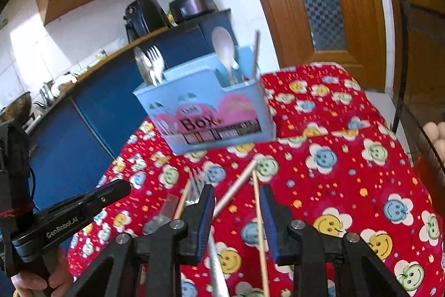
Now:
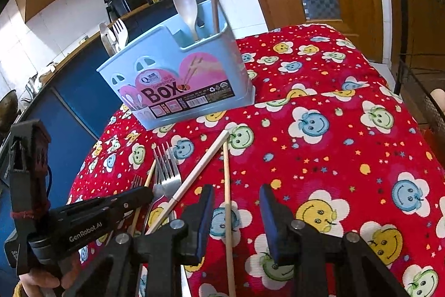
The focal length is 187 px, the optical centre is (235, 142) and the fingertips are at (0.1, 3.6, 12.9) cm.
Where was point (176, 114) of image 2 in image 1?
[208, 142]
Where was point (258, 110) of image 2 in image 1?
[281, 145]
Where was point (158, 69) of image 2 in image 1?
[200, 104]
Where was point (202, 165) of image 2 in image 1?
[235, 188]
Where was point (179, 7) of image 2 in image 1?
[218, 50]
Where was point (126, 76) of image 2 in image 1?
[165, 104]
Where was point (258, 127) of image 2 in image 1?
[282, 159]
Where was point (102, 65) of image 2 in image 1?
[140, 90]
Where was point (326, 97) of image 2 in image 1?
[336, 136]
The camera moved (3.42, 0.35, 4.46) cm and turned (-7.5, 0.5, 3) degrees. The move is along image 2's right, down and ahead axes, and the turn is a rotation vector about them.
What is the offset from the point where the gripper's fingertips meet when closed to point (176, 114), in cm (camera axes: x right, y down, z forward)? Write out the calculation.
Match in image 1: (208, 142)
Lens distortion: too large to triangulate
Depth ≈ 24.6 cm
Right of the camera ≈ -8.2 cm
Down from the camera ≈ -3.9 cm
From the fingertips = (right, down, depth) - fingertips = (-8.2, -3.9, 24.6) - (0.1, 3.6, 12.9) = (-8.3, -7.5, 11.7) cm
Between the fingers? no
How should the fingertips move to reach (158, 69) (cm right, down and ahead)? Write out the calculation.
Match in image 1: (200, 104)
Lens distortion: too large to triangulate
Depth ≈ 18.7 cm
Right of the camera ≈ -8.7 cm
Down from the camera ≈ -8.2 cm
From the fingertips = (right, down, depth) - fingertips = (-8.7, -8.2, 18.7) - (0.1, 3.6, 12.9) = (-8.8, -11.8, 5.8) cm
Between the fingers? no
